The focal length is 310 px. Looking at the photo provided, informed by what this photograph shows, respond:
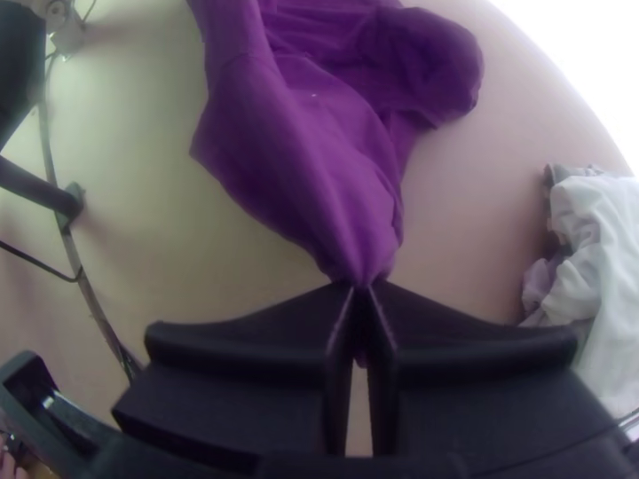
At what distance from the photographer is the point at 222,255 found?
0.29 meters

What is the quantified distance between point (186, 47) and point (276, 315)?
0.41 meters

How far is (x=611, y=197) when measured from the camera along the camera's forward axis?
21.2 centimetres

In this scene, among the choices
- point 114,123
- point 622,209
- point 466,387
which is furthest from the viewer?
point 114,123

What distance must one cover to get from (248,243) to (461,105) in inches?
10.56

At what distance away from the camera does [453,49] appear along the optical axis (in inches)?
9.29

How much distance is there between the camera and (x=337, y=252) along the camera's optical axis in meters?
0.11

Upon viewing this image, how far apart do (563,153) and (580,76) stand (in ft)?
0.90

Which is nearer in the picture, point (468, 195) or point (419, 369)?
point (419, 369)

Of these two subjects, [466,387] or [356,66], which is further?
[356,66]

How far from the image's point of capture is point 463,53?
0.24 meters

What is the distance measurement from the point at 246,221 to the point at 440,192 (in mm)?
203

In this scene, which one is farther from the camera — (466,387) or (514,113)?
(514,113)

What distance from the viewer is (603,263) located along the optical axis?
18.2 cm

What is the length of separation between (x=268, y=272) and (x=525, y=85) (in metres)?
0.44

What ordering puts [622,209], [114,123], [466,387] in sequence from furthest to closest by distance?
1. [114,123]
2. [622,209]
3. [466,387]

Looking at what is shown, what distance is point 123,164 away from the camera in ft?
0.98

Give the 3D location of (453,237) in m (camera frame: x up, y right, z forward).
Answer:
(0.000, 0.139, 0.297)

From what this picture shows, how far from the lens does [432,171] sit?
0.31 metres

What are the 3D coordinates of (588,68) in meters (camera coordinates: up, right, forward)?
(0.371, 0.596, 0.397)

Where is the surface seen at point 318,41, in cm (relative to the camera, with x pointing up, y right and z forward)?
(21.3, -0.8, 28.1)

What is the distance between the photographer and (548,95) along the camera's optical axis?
1.093 feet

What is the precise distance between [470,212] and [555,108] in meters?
0.26
